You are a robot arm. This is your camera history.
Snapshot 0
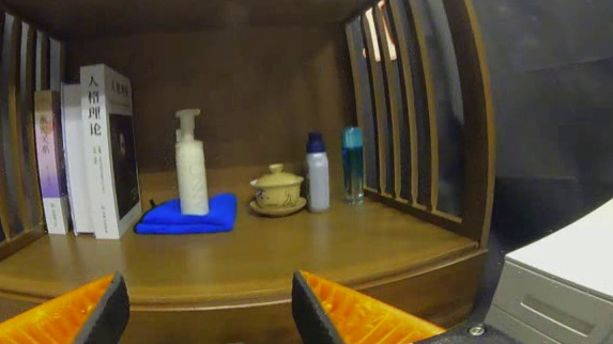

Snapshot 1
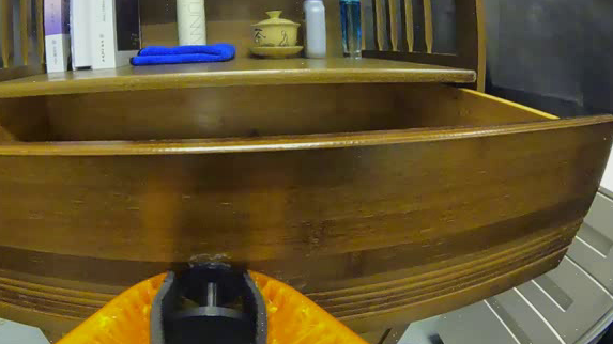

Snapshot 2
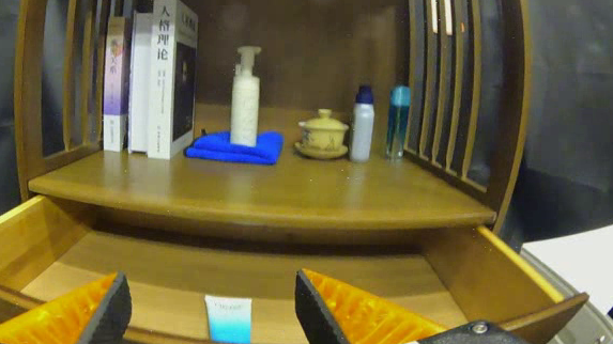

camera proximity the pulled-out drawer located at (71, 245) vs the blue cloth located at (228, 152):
The pulled-out drawer
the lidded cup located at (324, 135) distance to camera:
56 centimeters
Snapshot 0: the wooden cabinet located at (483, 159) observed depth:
35 centimeters
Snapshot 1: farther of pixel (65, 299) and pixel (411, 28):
Pixel (411, 28)
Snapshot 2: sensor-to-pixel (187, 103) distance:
57 centimeters
